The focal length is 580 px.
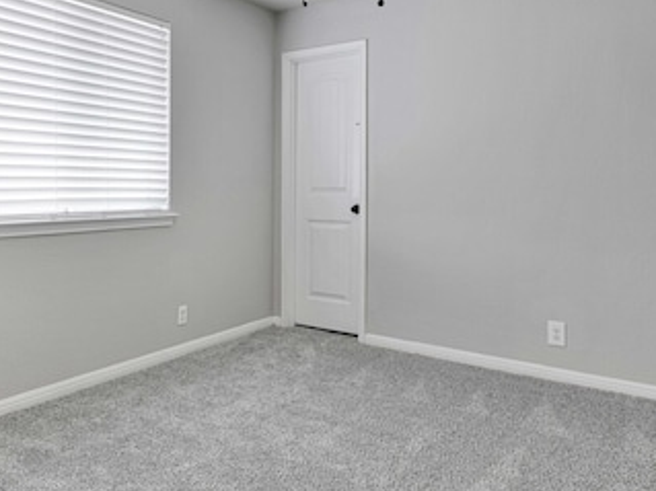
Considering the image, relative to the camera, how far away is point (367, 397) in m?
3.14

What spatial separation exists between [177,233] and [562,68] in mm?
2514

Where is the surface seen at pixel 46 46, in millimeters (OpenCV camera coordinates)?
(-1441, -1019, 2815)

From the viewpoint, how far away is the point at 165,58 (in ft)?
11.5

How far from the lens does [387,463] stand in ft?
7.91

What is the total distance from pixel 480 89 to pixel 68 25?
7.91ft

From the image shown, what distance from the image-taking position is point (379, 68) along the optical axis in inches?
154

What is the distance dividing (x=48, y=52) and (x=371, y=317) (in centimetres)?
261

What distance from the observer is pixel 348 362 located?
3.72 metres

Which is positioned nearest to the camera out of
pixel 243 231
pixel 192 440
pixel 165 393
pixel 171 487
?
pixel 171 487

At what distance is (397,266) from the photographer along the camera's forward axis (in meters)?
3.98

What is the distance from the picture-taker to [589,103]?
10.6 feet

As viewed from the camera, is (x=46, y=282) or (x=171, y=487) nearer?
(x=171, y=487)

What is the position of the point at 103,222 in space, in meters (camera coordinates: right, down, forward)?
(-1.26, -0.13, 3.19)

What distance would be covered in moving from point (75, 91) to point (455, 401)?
259 centimetres

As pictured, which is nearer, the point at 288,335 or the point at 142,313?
the point at 142,313

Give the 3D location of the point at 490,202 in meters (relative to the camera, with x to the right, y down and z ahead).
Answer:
(1.00, -0.28, 3.60)

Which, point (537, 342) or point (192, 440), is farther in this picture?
point (537, 342)

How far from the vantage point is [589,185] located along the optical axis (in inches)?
129

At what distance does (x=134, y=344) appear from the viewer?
345cm

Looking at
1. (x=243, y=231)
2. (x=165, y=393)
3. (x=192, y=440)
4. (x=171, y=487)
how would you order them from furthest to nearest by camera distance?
1. (x=243, y=231)
2. (x=165, y=393)
3. (x=192, y=440)
4. (x=171, y=487)

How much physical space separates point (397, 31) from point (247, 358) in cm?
238

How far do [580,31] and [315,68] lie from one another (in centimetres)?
188
